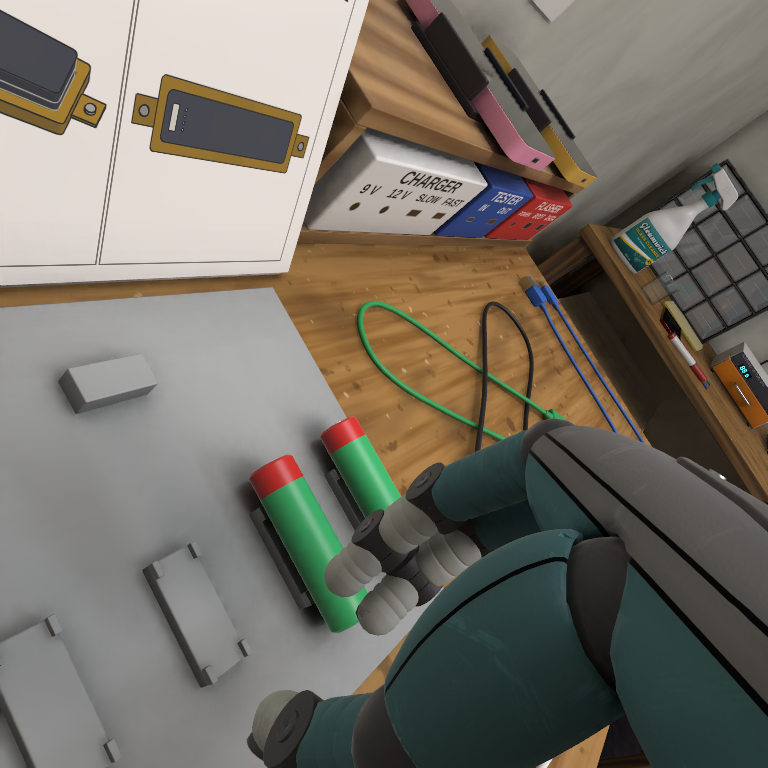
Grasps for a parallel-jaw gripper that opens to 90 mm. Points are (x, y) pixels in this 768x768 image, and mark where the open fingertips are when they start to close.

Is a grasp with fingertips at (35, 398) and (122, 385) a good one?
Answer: No

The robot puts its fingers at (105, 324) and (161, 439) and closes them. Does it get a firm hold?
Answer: Yes

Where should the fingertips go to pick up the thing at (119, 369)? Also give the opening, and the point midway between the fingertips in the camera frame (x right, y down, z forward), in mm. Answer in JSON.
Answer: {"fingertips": [[82, 342], [131, 431]], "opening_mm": 36, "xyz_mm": [-96, 1, 200]}

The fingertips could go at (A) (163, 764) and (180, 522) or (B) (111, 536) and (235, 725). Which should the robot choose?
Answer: B

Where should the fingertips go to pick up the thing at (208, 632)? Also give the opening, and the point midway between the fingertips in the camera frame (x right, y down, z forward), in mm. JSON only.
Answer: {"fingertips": [[160, 521], [228, 713]], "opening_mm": 63, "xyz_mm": [-60, 73, 182]}

